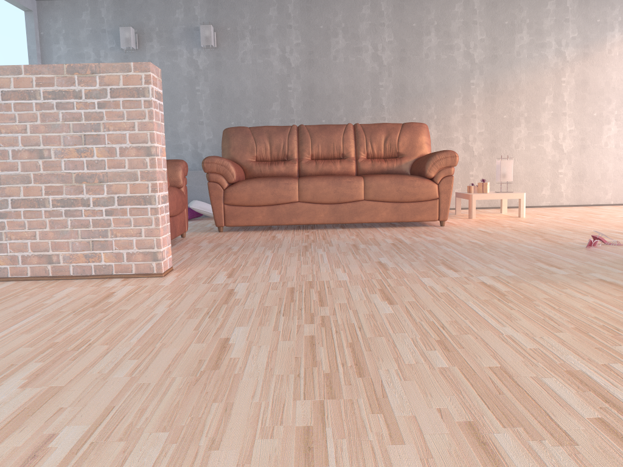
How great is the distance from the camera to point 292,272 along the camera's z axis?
2.76 metres

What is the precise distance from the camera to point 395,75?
20.3 feet

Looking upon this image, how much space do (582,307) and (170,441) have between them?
155cm

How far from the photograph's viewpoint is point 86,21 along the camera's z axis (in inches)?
239

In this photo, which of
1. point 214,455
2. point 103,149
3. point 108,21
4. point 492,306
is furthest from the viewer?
point 108,21

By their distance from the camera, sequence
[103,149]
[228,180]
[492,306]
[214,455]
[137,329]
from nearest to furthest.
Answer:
[214,455] → [137,329] → [492,306] → [103,149] → [228,180]

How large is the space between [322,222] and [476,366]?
3.26 m

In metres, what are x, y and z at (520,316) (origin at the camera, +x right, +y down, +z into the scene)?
(0.72, 0.29, 1.87)

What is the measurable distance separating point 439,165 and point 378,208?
631 mm

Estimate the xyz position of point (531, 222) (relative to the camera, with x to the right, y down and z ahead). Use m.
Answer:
(1.97, -0.10, 4.82)

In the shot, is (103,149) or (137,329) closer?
(137,329)

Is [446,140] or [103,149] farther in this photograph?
[446,140]

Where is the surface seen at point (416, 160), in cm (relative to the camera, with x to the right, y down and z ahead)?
(100, -70, 516)

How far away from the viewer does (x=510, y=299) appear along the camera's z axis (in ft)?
6.90

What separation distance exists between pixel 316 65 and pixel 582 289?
4601 mm

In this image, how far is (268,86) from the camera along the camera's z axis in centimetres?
619

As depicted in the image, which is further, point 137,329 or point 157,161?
point 157,161

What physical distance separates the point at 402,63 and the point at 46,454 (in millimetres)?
5873

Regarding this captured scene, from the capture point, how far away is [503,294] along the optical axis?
7.20ft

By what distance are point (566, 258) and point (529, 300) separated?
1.07 metres

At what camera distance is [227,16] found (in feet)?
20.0

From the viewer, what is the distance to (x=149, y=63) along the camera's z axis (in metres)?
2.60

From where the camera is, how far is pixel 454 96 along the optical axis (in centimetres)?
622
